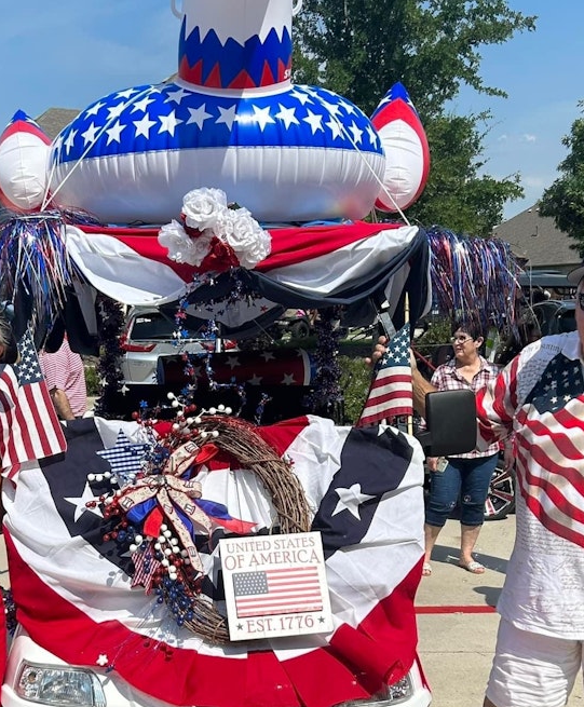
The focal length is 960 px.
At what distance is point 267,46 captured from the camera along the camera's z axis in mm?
3369

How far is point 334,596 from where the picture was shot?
2.74 meters

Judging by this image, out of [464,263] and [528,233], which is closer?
[464,263]

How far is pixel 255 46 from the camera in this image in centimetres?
333

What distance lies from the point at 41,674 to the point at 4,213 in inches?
60.7

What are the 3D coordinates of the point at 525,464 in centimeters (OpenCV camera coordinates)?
(78, 38, 325)

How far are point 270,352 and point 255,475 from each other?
865 mm

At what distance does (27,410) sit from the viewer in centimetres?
289

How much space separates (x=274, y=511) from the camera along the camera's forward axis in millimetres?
2844

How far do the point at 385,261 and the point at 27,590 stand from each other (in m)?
1.51

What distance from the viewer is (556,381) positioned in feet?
10.6

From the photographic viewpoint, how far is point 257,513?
2.88 meters

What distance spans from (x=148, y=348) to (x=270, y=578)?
2.51 metres

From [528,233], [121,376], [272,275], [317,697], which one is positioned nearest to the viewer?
[317,697]

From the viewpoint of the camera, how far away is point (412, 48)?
27546 millimetres

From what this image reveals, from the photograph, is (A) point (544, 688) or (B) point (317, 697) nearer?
(B) point (317, 697)

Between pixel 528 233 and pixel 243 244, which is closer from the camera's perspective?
pixel 243 244

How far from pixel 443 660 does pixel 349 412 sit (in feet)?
17.3

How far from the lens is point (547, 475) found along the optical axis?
3154 millimetres

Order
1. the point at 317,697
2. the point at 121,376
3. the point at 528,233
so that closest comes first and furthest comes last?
the point at 317,697 → the point at 121,376 → the point at 528,233

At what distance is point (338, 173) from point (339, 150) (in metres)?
0.08

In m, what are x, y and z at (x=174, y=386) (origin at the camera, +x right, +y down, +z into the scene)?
(-0.45, 0.13, 3.61)

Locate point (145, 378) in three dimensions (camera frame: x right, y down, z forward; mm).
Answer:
(-711, 121, 4616)
